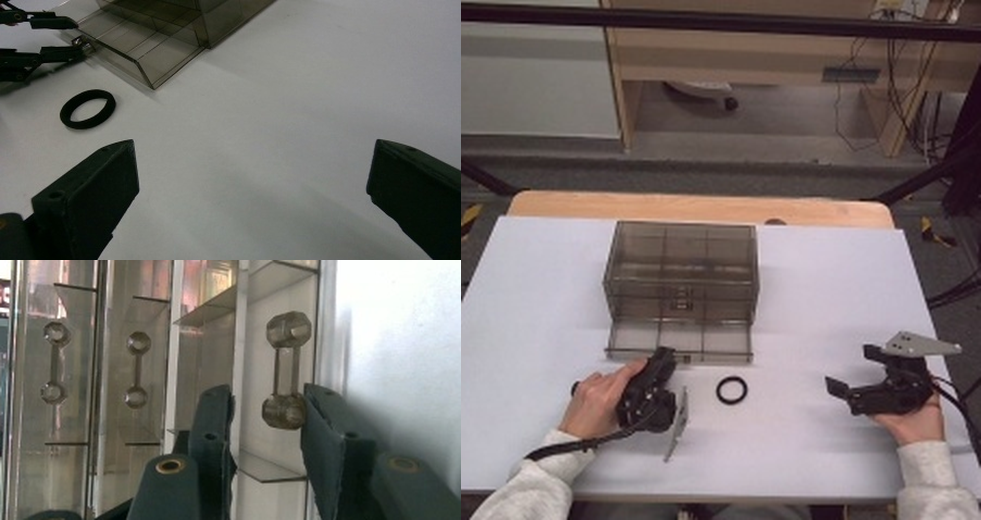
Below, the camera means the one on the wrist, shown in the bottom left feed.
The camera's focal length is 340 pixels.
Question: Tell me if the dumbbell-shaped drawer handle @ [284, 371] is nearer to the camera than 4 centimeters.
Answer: No.

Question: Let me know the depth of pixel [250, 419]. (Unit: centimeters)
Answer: 15.8

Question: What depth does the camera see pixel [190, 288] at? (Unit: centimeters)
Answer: 17.2

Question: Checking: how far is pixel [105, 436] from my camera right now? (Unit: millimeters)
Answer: 158

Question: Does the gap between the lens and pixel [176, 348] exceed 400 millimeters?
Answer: No.

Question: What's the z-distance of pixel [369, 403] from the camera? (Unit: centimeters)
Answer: 9.4

